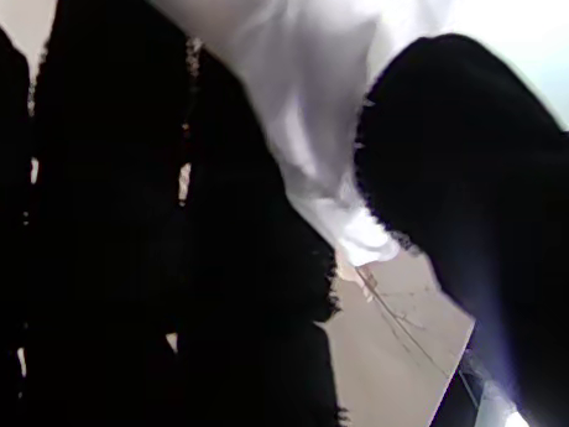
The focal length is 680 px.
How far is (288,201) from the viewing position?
10.4 centimetres

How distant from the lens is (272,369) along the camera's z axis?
10.1 centimetres

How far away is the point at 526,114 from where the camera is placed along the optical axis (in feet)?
0.254

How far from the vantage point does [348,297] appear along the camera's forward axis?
3.608 ft

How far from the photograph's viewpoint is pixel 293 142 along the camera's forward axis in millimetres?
100

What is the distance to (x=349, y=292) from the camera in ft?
3.613

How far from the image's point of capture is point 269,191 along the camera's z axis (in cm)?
10.4

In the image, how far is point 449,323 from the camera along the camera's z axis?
127.9cm
